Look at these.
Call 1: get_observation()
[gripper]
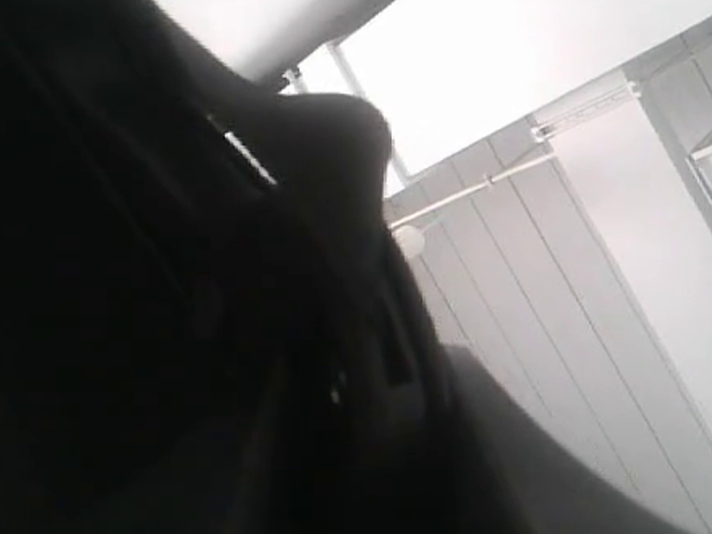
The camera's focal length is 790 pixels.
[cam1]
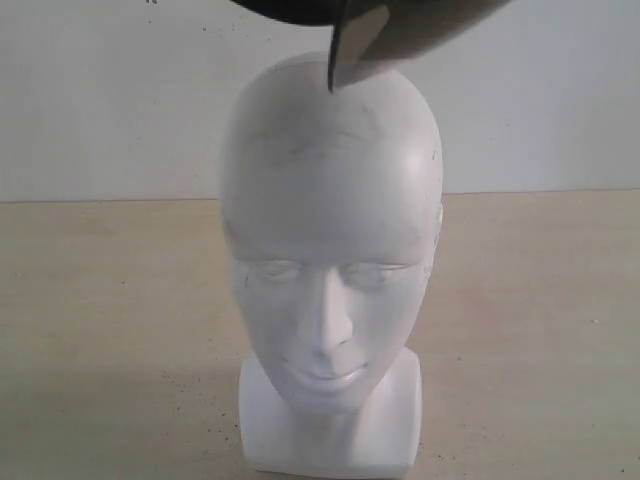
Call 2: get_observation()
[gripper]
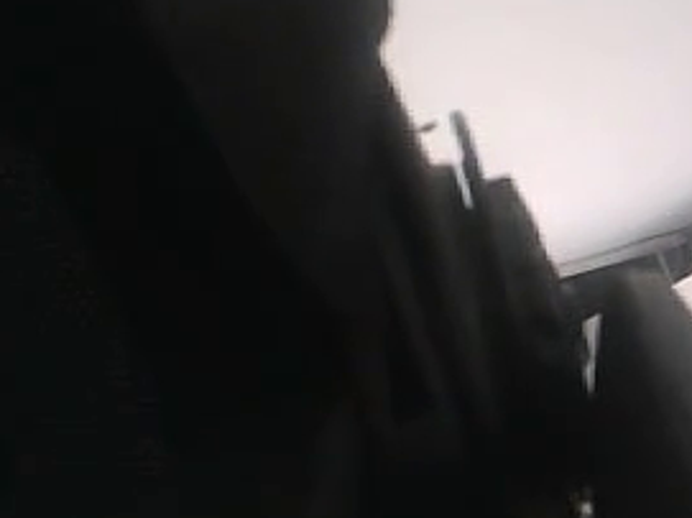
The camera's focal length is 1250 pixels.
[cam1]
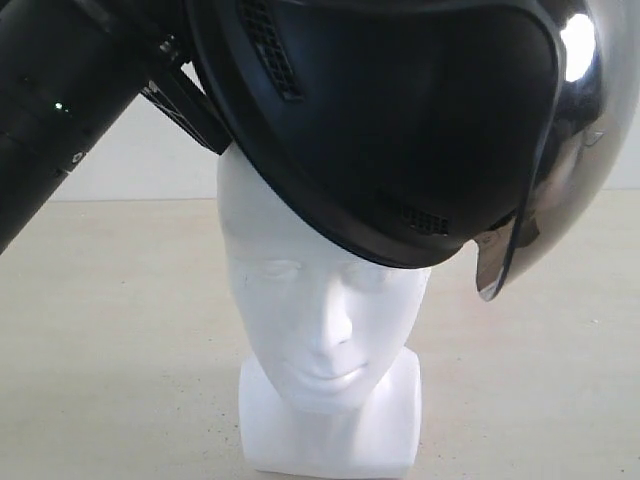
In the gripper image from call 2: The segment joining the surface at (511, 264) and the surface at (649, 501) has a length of 0.04 m.
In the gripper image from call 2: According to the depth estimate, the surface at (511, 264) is 0.12 m from the camera.
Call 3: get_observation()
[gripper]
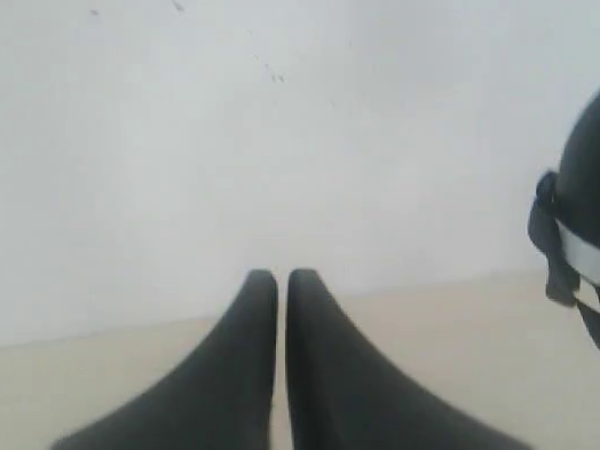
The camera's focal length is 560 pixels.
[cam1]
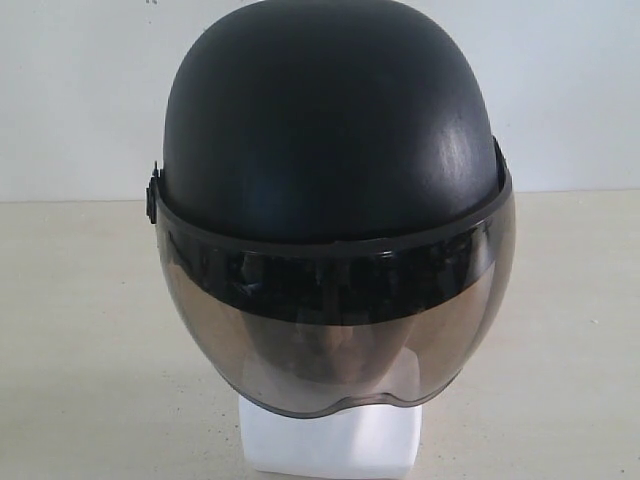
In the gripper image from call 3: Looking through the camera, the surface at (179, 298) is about 0.81 m away.
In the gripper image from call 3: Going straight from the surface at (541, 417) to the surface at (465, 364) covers 0.10 m.
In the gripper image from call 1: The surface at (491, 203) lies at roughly 4.98 m from the camera.
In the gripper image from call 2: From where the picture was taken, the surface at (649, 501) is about 0.08 m away.
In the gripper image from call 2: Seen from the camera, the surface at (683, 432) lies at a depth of 0.08 m.
